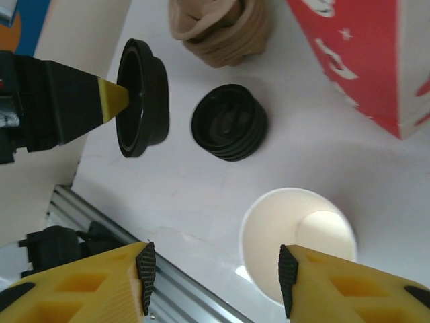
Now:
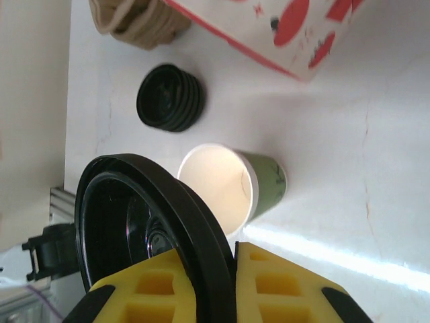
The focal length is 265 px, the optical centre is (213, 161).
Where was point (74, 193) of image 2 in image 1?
[84, 198]
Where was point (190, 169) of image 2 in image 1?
[261, 212]
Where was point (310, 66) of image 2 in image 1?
[415, 124]
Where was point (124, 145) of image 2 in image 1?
[156, 159]
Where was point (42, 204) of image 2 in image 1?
[42, 200]
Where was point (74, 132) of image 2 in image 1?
[100, 133]
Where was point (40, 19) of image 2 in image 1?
[94, 14]
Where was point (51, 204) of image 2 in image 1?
[52, 202]
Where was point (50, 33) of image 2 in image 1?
[99, 30]
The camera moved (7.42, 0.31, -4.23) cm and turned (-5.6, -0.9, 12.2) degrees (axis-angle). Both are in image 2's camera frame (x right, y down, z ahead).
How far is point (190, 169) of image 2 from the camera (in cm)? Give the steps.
Same point in image 1: (261, 212)
Lens distortion: small
Corrected for the turn = (261, 212) rotated by (5.6, 0.9, -12.2) degrees = (272, 174)
Disparity in x = 272 - 190 = 82 px
Pixels from centre = 272 - 213 = 59 px
Depth = (focal length * move right - pixels from centre * move ahead) / disparity = (265 * 7.42 - 59 * (-4.23)) / 82 = (1966.3 - (-249.57)) / 82 = 2215.87 / 82 = 27.0 cm
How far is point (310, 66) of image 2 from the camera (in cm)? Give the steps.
Same point in image 1: (415, 124)
Lens distortion: small
Corrected for the turn = (415, 124) rotated by (5.6, 0.9, -12.2) degrees = (411, 52)
Disparity in x = 411 - 310 = 101 px
Pixels from centre = 411 - 213 = 198 px
Depth = (focal length * move right - pixels from centre * move ahead) / disparity = (265 * 7.42 - 198 * (-4.23)) / 101 = (1966.3 - (-837.54)) / 101 = 2803.84 / 101 = 27.8 cm
